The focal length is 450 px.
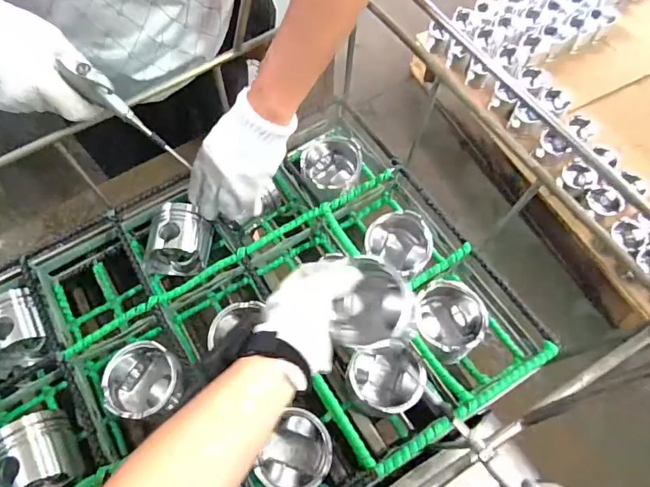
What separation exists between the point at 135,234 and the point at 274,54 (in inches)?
14.90

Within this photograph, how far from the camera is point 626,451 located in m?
1.487

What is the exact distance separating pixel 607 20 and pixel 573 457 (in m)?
1.493

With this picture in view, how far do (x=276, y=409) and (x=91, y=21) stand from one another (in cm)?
48.7

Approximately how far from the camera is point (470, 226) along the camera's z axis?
162.8 cm

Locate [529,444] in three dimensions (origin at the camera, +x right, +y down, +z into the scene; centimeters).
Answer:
(73.0, 72.2, 167.8)

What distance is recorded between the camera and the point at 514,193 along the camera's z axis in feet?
4.916

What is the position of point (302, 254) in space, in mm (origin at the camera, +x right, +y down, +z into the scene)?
(-36, 18, 704)

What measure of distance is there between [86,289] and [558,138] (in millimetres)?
1329

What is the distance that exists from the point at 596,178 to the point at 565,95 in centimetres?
28.8

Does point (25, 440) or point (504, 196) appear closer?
point (25, 440)

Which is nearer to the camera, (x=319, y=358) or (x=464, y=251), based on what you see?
(x=319, y=358)

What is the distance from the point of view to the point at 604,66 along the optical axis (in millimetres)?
1542

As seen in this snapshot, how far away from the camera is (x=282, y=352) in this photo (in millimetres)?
404

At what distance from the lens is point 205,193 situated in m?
0.569

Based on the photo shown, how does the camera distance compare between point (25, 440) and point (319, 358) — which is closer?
point (319, 358)

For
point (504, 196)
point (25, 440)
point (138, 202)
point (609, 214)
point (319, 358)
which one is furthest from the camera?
point (504, 196)

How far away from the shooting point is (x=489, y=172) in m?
1.544

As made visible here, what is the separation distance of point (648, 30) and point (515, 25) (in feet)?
1.455

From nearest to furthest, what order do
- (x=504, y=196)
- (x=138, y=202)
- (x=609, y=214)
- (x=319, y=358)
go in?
1. (x=319, y=358)
2. (x=138, y=202)
3. (x=609, y=214)
4. (x=504, y=196)

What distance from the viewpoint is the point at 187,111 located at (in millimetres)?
704

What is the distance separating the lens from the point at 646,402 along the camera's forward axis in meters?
1.422

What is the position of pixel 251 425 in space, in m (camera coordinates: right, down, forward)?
(-0.063, 0.153, 0.376)
